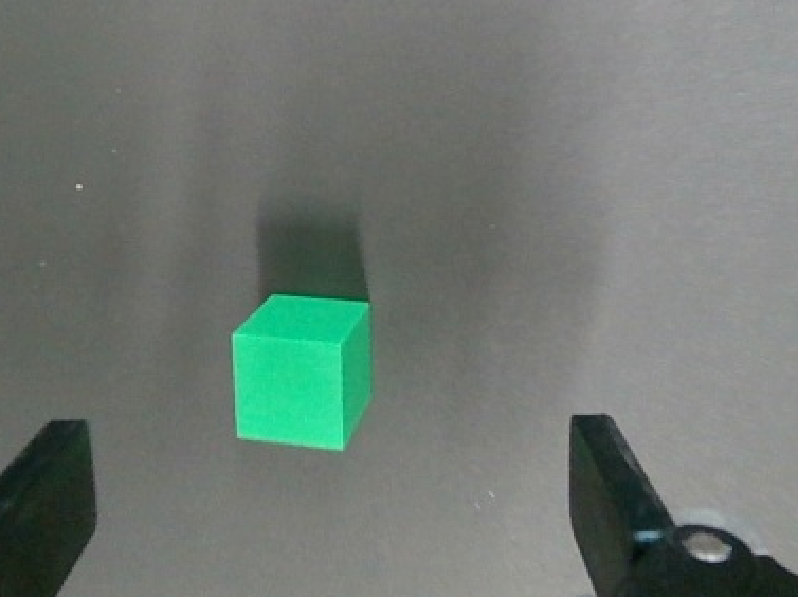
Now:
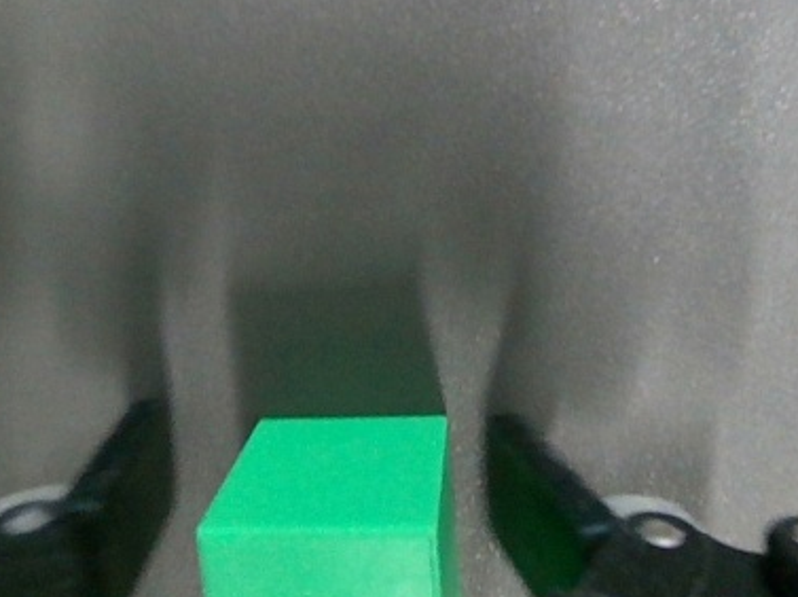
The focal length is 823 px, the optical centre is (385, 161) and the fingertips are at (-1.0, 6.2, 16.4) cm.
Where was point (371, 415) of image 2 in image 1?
[329, 298]
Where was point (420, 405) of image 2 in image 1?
[354, 293]
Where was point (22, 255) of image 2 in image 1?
[155, 201]
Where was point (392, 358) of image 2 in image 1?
[344, 268]
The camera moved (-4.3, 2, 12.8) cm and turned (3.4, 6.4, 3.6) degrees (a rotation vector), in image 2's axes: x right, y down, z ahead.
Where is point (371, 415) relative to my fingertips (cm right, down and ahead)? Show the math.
Same point in image 1: (329, 298)
Lens distortion: small
With the camera's turn undone = (329, 298) rotated by (-3.4, -6.4, -3.6) degrees = (245, 357)
Shift in x = 245 - 371 = -126 px
Pixels from centre = 245 - 385 = -140 px
Depth = (focal length * move right - pixels from centre * move ahead) / shift = (823 * (-4.3) - (-140) * 12.8) / (-126) = (-3538.9 - (-1792)) / (-126) = -1746.9 / (-126) = 13.9 cm
Right of the camera = (x - centre x) * depth / focal length = (371 - 385) * 13.9 / 823 = -0.2 cm
Down from the camera = (y - centre y) * depth / focal length = (415 - 161) * 13.9 / 823 = 4.3 cm
From the fingertips = (right, down, depth) - fingertips = (-0.2, 4.3, 13.9) - (-1.0, 6.2, 16.4) = (0.8, -1.9, -2.5) cm
If I closed now, would that point be between the fingertips? no
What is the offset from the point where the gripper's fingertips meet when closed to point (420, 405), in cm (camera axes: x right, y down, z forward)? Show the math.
Same point in image 1: (354, 293)
Lens distortion: small
With the camera's turn undone = (354, 293) rotated by (-3.4, -6.4, -3.6) degrees = (270, 350)
Shift in x = 270 - 420 = -150 px
Pixels from centre = 270 - 385 = -115 px
Depth = (focal length * move right - pixels from centre * move ahead) / shift = (823 * (-4.3) - (-115) * 12.8) / (-150) = (-3538.9 - (-1472)) / (-150) = -2066.9 / (-150) = 13.8 cm
Right of the camera = (x - centre x) * depth / focal length = (420 - 385) * 13.8 / 823 = 0.6 cm
Down from the camera = (y - centre y) * depth / focal length = (405 - 161) * 13.8 / 823 = 4.1 cm
From the fingertips = (right, down, depth) - fingertips = (0.6, 4.1, 13.8) - (-1.0, 6.2, 16.4) = (1.6, -2.1, -2.6) cm
If I closed now, would that point be between the fingertips? no
